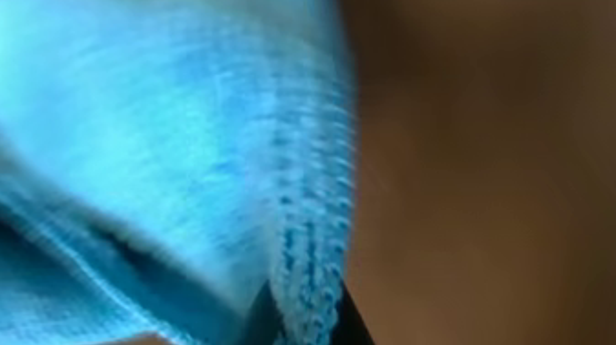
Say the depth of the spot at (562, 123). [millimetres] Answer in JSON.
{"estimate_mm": 291}
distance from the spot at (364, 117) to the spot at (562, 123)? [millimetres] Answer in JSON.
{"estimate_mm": 104}
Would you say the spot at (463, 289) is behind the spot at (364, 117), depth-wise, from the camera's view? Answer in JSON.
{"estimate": true}
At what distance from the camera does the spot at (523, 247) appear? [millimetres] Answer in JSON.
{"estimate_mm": 306}
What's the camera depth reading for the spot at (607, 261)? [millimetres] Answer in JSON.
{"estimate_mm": 325}
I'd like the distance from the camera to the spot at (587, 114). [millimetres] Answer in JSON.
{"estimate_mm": 294}
